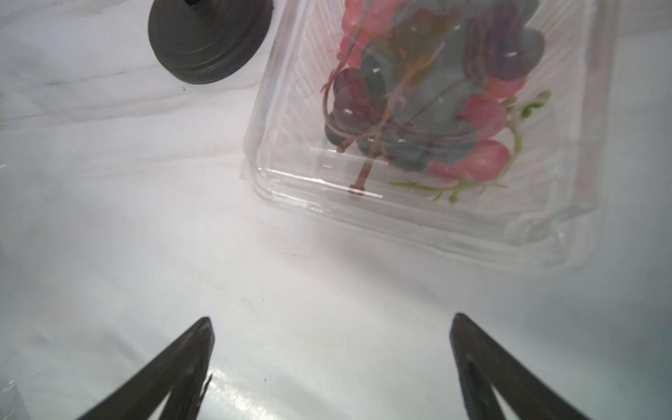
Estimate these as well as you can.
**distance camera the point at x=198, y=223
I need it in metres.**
Looks like 0.176 metres.

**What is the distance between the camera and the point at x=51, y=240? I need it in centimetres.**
Roughly 20.4 centimetres from the viewpoint.

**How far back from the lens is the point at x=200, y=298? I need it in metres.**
It's roughly 0.165 metres from the lens.

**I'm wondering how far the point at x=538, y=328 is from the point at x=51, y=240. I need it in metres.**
roughly 0.360 metres

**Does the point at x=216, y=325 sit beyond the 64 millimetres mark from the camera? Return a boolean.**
True

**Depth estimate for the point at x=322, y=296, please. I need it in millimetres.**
Maybe 147 millimetres.

